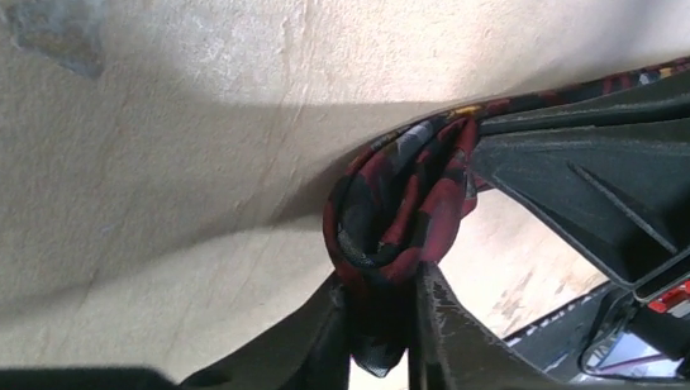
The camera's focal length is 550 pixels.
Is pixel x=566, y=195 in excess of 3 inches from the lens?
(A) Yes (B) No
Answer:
A
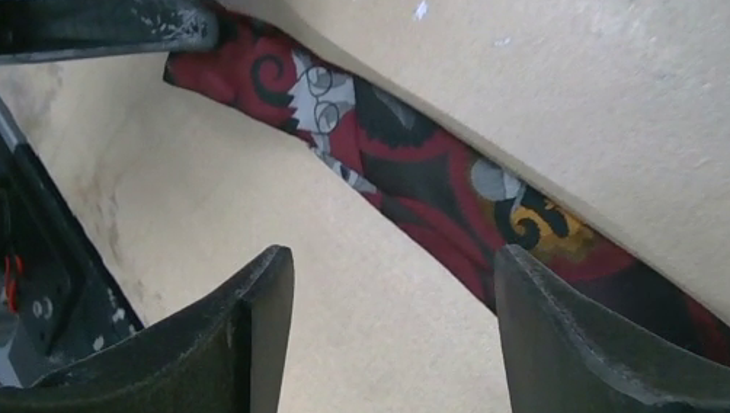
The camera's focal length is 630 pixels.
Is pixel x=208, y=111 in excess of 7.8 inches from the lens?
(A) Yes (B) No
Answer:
A
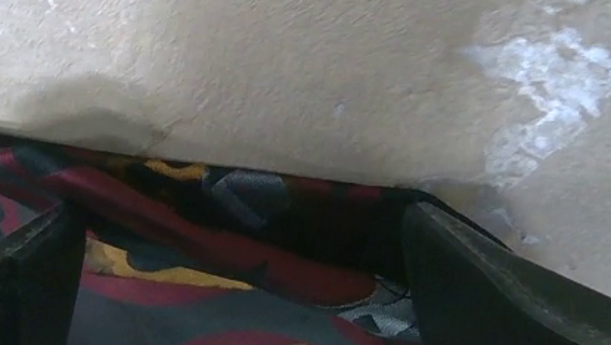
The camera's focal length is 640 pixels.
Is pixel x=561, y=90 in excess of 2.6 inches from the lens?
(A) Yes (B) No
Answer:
A
